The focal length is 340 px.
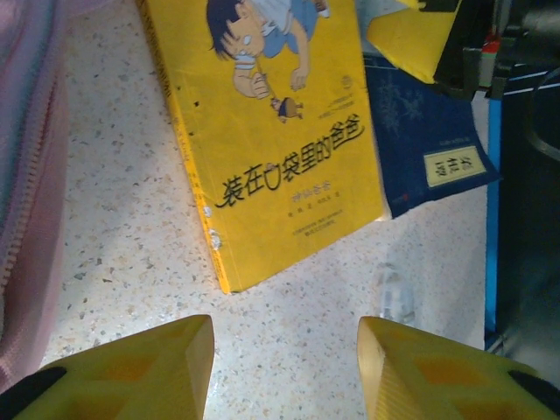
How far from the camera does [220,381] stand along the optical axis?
0.205 meters

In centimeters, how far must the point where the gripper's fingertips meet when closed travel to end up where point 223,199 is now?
10.6

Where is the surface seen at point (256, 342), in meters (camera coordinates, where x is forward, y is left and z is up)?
(0.221, 0.015, -0.087)

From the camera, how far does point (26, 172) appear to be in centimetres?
13.1

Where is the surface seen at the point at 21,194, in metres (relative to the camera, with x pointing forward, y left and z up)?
(0.129, 0.099, 0.006)

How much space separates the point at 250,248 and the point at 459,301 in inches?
13.38

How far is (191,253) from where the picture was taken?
0.618ft

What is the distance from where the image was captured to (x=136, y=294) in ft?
0.558

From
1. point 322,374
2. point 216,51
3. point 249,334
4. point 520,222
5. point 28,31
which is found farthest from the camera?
point 520,222

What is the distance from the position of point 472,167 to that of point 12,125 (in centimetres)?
37.7

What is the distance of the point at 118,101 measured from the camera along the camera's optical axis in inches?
6.29

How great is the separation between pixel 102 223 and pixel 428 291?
1.080 feet

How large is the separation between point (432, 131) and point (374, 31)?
123 mm

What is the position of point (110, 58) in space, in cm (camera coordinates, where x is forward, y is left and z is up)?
(15.6, 7.8, 7.0)

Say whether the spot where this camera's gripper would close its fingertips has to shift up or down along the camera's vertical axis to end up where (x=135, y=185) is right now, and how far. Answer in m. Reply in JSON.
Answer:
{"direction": "up", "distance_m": 0.046}

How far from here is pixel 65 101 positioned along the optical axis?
0.478 ft

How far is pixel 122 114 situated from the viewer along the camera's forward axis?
16.1 centimetres

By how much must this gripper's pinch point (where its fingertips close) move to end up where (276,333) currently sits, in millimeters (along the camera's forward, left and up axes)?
(139, 3, -50)

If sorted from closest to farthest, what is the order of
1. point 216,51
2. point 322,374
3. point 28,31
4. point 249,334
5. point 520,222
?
point 28,31
point 216,51
point 249,334
point 322,374
point 520,222

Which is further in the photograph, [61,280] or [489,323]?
[489,323]

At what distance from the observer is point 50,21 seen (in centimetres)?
13.5

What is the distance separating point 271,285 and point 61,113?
0.151 meters

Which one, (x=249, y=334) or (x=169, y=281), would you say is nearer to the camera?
(x=169, y=281)

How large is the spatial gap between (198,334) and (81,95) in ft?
0.416

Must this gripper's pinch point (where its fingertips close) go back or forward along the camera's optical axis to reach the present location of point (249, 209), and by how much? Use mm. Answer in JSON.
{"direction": "forward", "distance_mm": 104}

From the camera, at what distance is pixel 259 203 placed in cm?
20.0

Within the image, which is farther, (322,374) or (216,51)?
(322,374)
